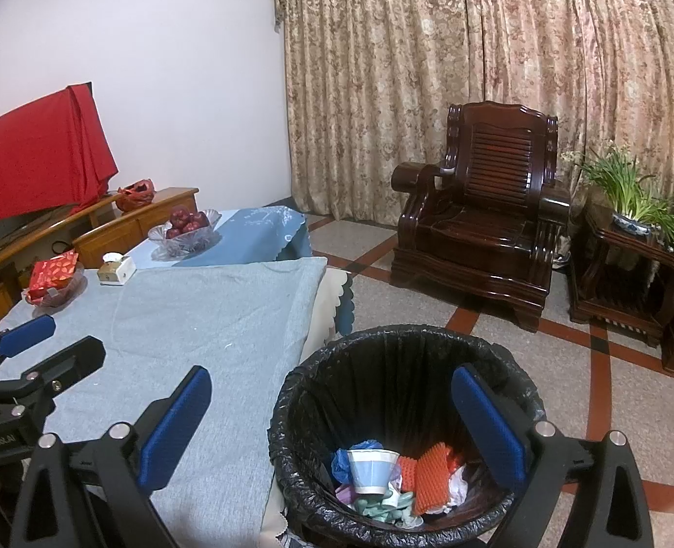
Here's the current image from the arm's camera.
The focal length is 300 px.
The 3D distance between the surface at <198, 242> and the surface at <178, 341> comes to 18.1 inches.
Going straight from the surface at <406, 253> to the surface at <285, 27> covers 97.7 inches.
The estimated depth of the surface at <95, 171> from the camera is 43.7 inches.
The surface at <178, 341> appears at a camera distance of 20.0 inches.
